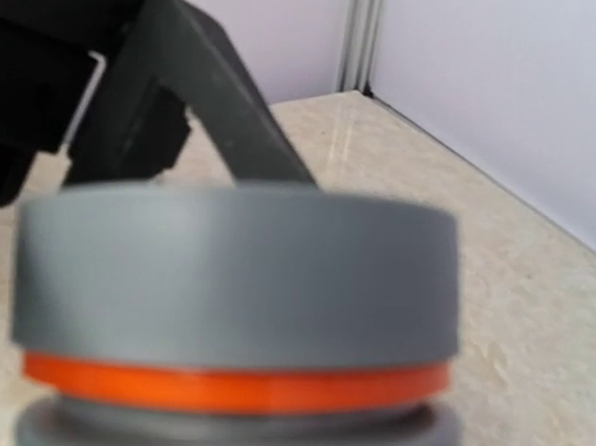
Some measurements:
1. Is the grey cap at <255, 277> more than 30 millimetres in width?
no
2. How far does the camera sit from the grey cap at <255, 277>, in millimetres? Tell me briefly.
The range from the camera to the grey cap at <255, 277> is 50 millimetres.
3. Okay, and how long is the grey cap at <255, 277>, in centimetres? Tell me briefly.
The maximum extent of the grey cap at <255, 277> is roughly 4.3 centimetres.
